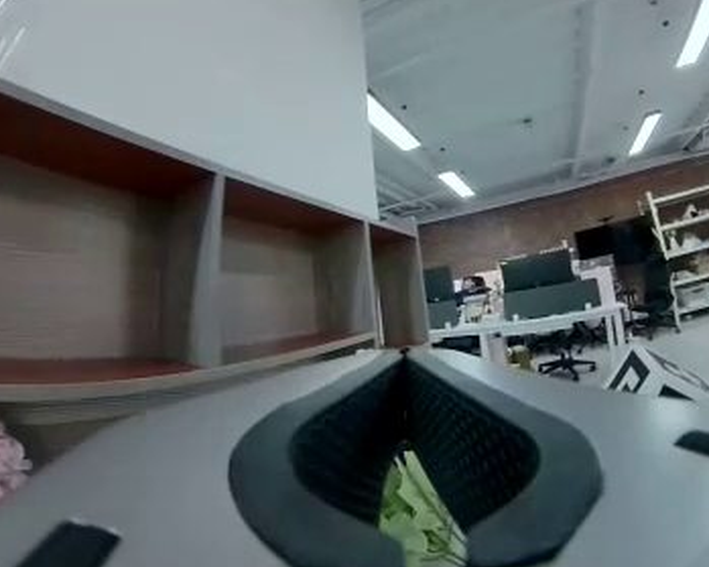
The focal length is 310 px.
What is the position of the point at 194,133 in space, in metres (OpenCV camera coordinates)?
(-0.271, -0.231, 0.441)

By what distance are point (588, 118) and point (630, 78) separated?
2.138ft

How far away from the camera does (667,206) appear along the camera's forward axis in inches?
119.27

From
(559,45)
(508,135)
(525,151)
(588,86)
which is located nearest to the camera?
(559,45)

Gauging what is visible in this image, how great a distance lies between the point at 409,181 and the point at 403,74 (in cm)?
227.6

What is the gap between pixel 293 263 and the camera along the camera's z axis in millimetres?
592

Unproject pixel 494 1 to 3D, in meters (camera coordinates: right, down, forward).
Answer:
(0.874, -1.801, 1.302)

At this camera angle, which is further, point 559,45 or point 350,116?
point 559,45

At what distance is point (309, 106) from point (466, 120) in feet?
9.073

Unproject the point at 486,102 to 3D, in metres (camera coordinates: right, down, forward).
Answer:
(1.277, -1.740, 2.450)

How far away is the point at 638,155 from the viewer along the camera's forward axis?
319.6cm

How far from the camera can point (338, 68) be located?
81.4 centimetres

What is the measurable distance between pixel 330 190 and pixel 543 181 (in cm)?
459.1

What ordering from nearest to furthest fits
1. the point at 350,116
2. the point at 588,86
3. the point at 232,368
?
the point at 232,368 → the point at 350,116 → the point at 588,86

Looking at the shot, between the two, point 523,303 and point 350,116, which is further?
point 523,303

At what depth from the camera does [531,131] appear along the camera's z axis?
9.732ft

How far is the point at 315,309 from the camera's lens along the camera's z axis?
62.6cm

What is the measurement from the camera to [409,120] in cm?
278.9

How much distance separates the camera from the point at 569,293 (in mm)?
2133

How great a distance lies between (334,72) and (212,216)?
2.464ft

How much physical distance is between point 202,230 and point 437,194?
4.537 meters

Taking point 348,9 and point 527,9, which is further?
point 527,9

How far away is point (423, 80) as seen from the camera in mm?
2160
